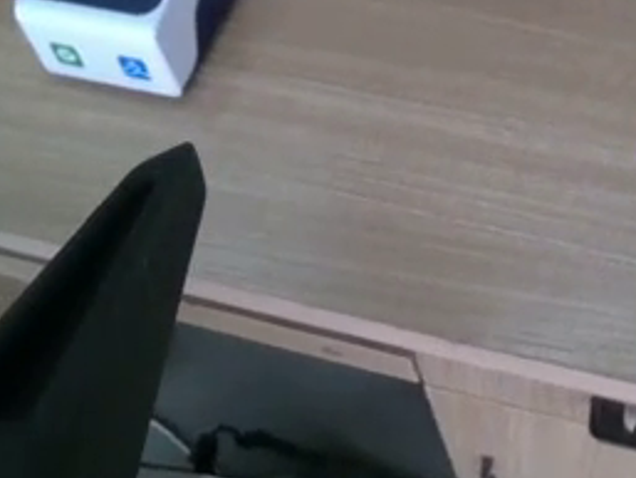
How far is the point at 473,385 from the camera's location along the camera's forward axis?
0.501 metres

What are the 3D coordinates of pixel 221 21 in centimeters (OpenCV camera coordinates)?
(-5.8, -13.6, 51.6)

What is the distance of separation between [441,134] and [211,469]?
789mm

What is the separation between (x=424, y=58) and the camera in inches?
18.63

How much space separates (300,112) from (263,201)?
0.198ft

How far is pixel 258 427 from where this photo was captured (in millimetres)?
1132

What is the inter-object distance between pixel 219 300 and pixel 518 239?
6.52 inches

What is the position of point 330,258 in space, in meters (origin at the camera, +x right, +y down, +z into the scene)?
(0.008, 0.010, 0.426)

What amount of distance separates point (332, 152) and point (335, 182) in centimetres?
1.9

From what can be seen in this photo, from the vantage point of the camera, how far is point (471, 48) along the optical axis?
47.1 cm

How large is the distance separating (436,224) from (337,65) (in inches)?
4.88

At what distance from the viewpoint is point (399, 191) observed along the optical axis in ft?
1.434

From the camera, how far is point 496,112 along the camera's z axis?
1.465 ft

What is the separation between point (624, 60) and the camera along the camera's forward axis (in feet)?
1.463

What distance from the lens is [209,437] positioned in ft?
3.721

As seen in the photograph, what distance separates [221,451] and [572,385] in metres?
0.800

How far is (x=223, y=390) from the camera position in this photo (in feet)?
3.835

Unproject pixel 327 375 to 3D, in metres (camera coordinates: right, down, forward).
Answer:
(0.018, 0.189, 1.148)
